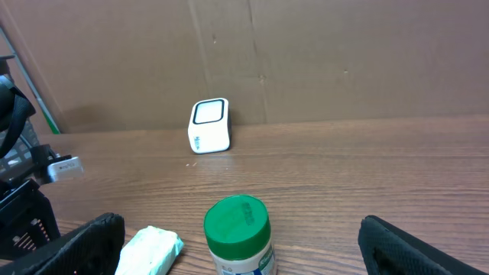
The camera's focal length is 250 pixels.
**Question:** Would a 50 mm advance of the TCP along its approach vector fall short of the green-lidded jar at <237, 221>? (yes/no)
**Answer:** yes

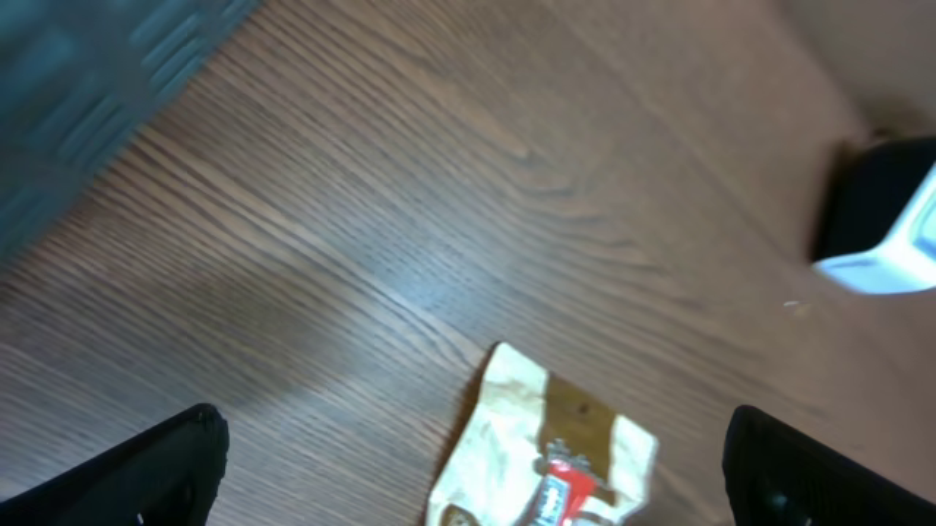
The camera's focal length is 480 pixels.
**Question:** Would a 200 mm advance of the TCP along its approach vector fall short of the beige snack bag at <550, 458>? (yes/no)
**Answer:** no

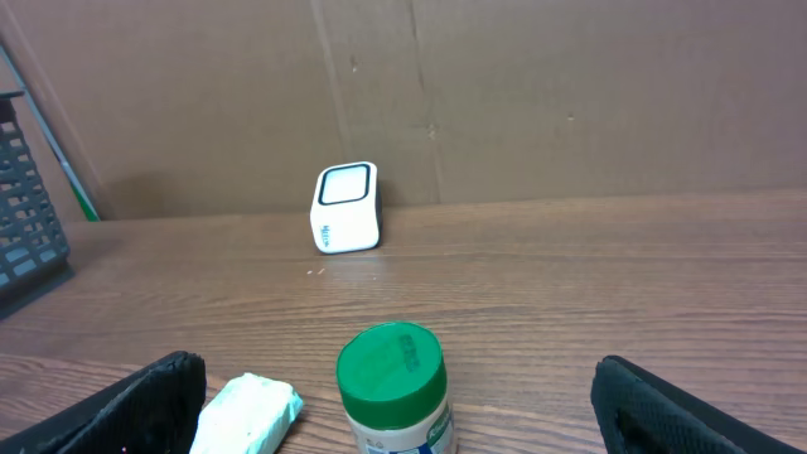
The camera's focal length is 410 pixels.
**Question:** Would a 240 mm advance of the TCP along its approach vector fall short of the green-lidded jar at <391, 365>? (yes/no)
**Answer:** no

